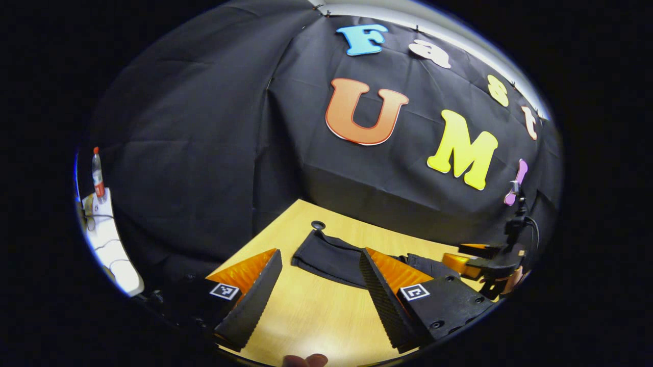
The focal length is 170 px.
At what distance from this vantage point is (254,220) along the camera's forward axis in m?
0.74

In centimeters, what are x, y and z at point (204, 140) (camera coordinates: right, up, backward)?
(-46.0, 20.5, -47.2)

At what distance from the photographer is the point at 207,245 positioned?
615 mm

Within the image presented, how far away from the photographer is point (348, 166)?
603mm

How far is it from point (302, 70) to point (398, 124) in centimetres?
46.0

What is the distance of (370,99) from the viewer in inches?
20.24

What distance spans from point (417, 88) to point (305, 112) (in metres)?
0.47

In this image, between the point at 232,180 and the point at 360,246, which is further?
the point at 232,180

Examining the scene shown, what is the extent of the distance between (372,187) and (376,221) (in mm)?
181

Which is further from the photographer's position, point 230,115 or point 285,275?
point 230,115

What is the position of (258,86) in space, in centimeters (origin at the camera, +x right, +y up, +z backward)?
(-27.3, 47.2, -51.0)

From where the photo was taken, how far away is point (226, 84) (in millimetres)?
423

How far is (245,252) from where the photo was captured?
350 millimetres

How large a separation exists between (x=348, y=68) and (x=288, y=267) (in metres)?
0.81

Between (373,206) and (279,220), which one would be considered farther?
(373,206)

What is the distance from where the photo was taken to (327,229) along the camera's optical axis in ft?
1.87

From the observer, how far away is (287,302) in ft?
0.81

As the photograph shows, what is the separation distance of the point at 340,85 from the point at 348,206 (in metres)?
0.57

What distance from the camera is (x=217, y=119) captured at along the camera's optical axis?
0.47 metres

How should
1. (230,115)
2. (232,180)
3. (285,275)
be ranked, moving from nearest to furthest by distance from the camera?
(285,275) → (230,115) → (232,180)

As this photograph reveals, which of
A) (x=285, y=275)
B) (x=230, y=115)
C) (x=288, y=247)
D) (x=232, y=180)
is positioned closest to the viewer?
(x=285, y=275)

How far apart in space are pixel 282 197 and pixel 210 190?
33.8cm

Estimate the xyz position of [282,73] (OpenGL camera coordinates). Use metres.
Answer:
(-0.177, 0.545, -0.505)
